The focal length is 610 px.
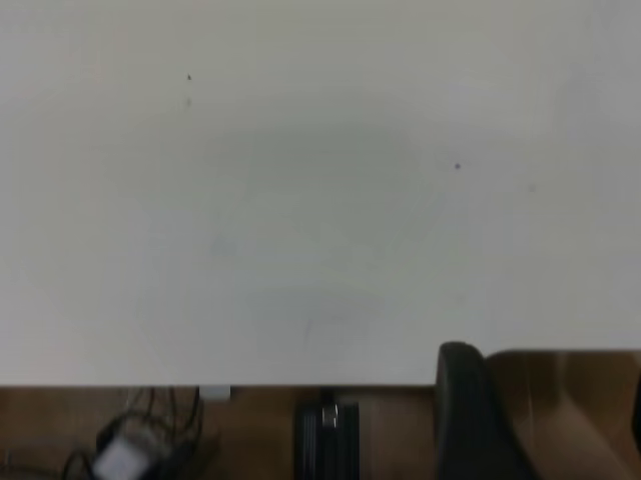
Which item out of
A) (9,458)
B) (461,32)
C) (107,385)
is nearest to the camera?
(107,385)

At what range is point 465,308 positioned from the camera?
0.44m

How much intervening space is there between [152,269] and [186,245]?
0.03 m

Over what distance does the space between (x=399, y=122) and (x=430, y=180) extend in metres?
0.05

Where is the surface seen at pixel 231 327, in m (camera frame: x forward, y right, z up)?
(0.429, -0.067, -0.056)

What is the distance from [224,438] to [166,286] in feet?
2.44

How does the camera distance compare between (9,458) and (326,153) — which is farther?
(9,458)

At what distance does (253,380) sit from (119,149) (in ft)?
0.64

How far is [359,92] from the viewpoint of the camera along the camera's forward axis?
469 mm

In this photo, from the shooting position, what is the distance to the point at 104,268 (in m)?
0.44

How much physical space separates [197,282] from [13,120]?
185 millimetres

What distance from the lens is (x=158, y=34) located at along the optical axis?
474mm

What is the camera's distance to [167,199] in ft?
1.47

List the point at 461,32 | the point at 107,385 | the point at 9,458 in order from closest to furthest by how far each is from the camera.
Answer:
the point at 107,385
the point at 461,32
the point at 9,458

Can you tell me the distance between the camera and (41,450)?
1126mm

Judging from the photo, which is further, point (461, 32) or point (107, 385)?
point (461, 32)

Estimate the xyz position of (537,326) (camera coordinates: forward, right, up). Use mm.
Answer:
(435, 148, -56)

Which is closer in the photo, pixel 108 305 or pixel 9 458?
pixel 108 305

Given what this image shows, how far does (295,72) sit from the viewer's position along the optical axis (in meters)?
0.47

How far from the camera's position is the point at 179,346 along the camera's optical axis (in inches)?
16.76

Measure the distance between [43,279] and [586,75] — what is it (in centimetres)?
42.9

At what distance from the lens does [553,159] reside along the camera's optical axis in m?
0.46

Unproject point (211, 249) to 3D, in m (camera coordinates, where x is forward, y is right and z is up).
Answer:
(0.441, -0.083, -0.002)
